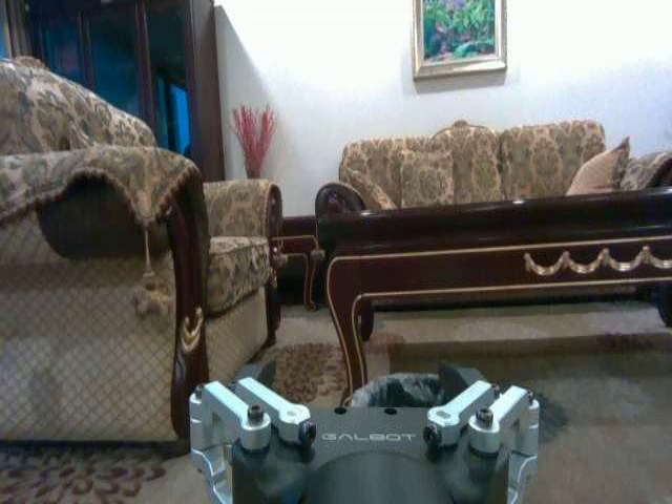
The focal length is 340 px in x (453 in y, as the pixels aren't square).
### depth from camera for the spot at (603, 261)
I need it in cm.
98cm

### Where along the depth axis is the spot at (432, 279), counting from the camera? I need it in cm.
104cm

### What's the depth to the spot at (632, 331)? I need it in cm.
160cm

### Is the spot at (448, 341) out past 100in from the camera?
nope

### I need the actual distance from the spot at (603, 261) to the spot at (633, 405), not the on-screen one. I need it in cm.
37cm

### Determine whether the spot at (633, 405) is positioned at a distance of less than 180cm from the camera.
yep

